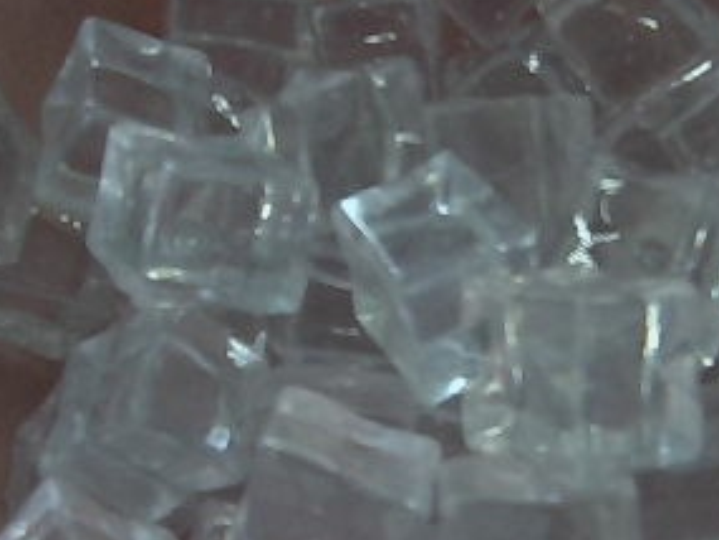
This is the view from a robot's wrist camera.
> depth of the spot at (x=303, y=354)
Answer in cm. A rough figure will do.
17 centimeters.
> What's the z-distance of the spot at (x=18, y=422) from the camera (cm)? A rough figure will do.
19 centimeters.
> Which one's further back, the spot at (x=334, y=468) or the spot at (x=59, y=296)?
The spot at (x=59, y=296).
> What's the depth of the spot at (x=266, y=417) in this frame (cm)? A rough figure will do.
16 centimeters.
> How far does the spot at (x=59, y=296) sit from the spot at (x=334, y=468) (cm)? A rough figure will do.
6 centimeters.
> How far does the spot at (x=430, y=79) lie from the point of view of this shot (cm)? A rough figure will do.
20 centimeters.
